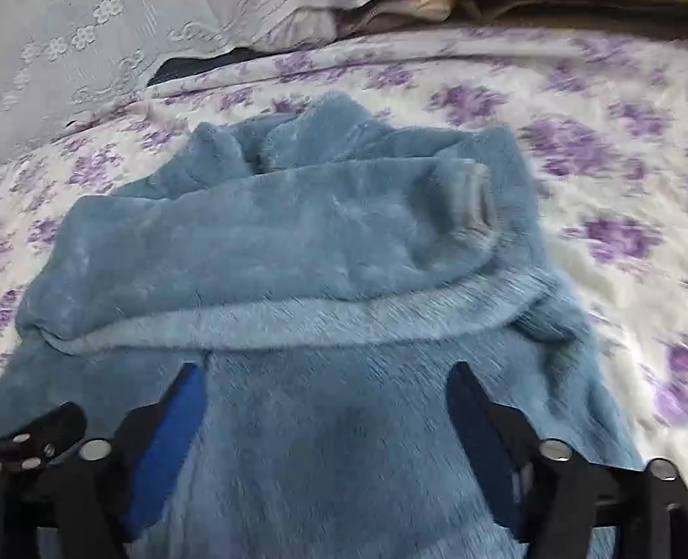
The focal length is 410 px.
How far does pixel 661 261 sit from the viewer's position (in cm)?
17.6

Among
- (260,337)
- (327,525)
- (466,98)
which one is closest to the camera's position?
(327,525)

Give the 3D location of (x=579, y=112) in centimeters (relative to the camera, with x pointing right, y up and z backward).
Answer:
(19.1, 13.1, -26.6)

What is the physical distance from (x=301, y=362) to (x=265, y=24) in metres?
0.487

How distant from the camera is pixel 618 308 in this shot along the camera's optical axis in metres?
0.167

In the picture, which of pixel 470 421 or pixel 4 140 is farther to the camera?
pixel 4 140

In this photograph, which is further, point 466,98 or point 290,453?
point 466,98

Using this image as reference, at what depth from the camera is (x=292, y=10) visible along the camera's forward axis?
0.457 metres

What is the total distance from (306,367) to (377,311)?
39mm

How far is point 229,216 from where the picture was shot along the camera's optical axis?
23.1 cm

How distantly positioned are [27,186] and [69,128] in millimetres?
195

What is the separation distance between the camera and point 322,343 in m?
0.176

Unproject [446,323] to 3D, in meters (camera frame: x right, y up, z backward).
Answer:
(0.043, -0.018, -0.166)

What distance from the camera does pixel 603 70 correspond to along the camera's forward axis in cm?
27.3

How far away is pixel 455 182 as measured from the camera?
8.14 inches

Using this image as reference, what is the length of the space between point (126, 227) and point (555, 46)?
1.247ft

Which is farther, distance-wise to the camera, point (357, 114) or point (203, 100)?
point (203, 100)

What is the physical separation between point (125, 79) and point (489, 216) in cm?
60.4

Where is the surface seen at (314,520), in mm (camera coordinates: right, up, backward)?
(-9, -83, -122)

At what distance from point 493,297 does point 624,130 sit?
8.86 inches

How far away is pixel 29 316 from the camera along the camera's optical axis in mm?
208

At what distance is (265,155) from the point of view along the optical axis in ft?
0.950

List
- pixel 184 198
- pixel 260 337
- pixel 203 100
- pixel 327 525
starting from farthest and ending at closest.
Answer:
pixel 203 100
pixel 184 198
pixel 260 337
pixel 327 525
